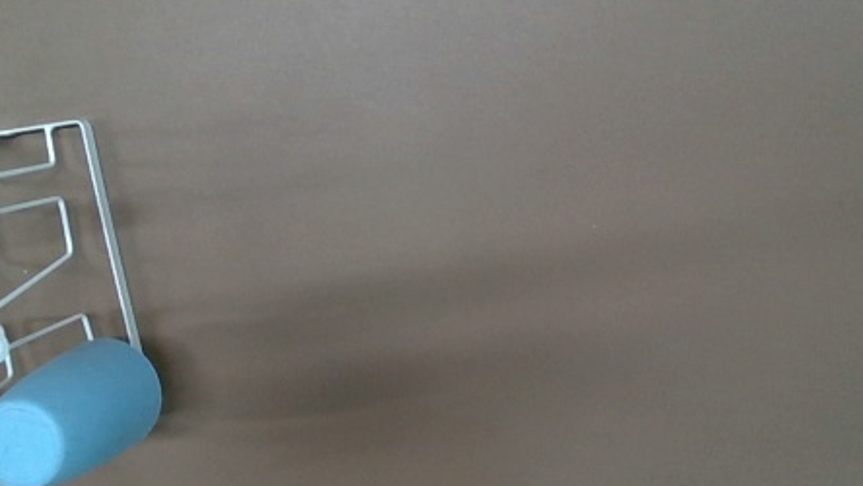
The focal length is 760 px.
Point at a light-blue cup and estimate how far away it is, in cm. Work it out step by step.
Position in the image: (69, 416)
Edge pixels: (39, 370), (96, 465)
Size in the image = √((96 − 39)² + (465 − 370)²) = 111 px
True size ≈ 6.6 cm
Depth = focal length × true size ÷ size in the image = 760 × 6.6 ÷ 111 = 45.2 cm
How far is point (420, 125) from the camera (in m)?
0.534
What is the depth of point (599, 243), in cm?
54.7
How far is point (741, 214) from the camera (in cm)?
54.2
